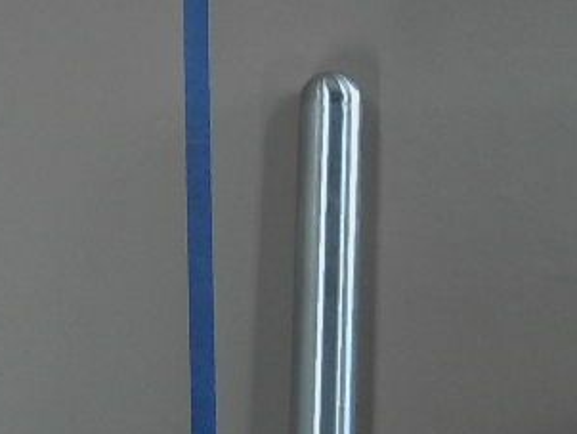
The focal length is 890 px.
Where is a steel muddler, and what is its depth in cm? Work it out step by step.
Pixel: (325, 299)
Edges: (297, 310), (358, 312)
Size in the image = √((358 − 297)² + (312 − 310)²) = 61 px
True size ≈ 2.4 cm
Depth = focal length × true size ÷ size in the image = 890 × 2.4 ÷ 61 = 35.0 cm
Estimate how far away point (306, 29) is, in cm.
35.2
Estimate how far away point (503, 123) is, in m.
0.360
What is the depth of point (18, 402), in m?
0.341
